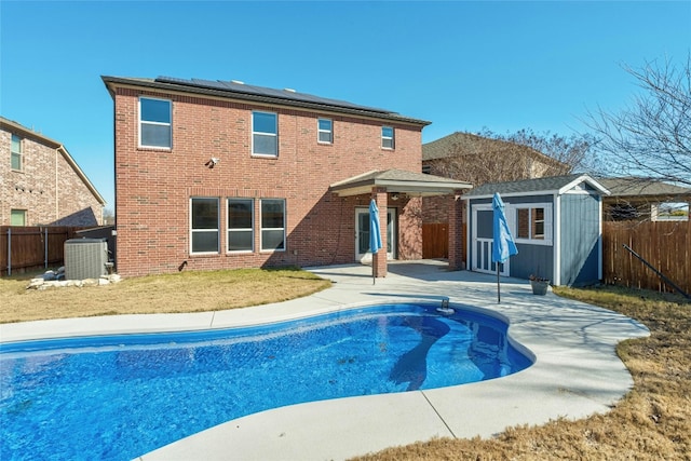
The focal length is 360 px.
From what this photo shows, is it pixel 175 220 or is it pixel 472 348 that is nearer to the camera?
pixel 472 348

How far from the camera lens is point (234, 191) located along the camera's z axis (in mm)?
14211

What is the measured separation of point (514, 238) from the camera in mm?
12578

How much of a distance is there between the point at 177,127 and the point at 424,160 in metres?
16.7

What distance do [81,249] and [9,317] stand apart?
4640 mm

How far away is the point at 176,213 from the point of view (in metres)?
13.3

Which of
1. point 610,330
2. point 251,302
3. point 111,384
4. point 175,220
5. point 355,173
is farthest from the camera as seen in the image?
point 355,173

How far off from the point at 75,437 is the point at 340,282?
8.55 m

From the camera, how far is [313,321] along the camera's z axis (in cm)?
828

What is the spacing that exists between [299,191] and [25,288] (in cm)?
953

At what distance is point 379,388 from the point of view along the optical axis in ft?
17.5

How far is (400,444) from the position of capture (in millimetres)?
3223

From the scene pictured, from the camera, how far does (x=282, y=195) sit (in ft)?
49.4

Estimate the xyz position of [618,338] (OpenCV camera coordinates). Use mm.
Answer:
(4638, 1837, 6152)

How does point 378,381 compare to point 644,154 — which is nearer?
point 378,381

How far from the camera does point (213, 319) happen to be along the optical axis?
762 cm

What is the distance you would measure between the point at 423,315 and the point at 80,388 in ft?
22.6

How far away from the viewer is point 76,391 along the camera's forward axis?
5.27m

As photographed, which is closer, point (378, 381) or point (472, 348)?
point (378, 381)

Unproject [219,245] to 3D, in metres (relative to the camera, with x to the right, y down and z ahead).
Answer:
(-4.87, 0.59, 14.01)

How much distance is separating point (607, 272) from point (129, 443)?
13.6 metres

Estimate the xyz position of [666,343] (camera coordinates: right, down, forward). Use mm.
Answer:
(5222, 1843, 5879)

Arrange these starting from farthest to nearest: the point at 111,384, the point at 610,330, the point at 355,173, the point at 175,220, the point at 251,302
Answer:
1. the point at 355,173
2. the point at 175,220
3. the point at 251,302
4. the point at 610,330
5. the point at 111,384
